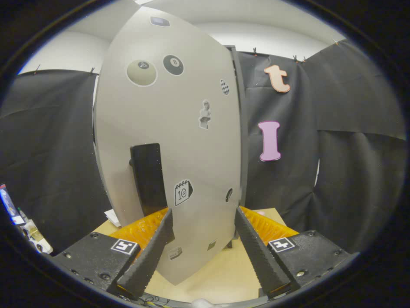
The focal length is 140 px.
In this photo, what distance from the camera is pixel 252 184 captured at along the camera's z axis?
100.3cm

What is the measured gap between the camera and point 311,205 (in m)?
0.873

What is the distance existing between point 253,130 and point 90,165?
4.366 feet

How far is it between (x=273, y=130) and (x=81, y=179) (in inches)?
60.88

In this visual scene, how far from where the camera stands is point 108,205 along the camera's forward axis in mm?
972

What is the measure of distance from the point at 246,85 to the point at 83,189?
159.6 centimetres

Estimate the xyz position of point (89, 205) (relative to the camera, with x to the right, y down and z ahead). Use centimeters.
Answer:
(-97.3, 50.0, 78.8)

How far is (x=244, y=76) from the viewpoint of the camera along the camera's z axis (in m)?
0.885

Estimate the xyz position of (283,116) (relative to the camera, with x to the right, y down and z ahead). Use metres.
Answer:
(0.589, -0.314, 0.890)

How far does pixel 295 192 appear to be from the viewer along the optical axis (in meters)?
0.952

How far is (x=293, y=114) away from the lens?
0.871 metres

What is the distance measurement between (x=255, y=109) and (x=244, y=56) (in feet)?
1.833

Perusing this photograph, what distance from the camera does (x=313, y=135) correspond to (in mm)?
857

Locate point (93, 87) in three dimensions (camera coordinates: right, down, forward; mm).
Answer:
(-1033, -727, 836)

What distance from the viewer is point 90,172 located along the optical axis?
86.4 centimetres

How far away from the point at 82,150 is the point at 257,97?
1451 millimetres

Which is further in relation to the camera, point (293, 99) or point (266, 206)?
point (266, 206)

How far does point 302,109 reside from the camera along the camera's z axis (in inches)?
33.29

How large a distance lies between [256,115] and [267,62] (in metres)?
0.581
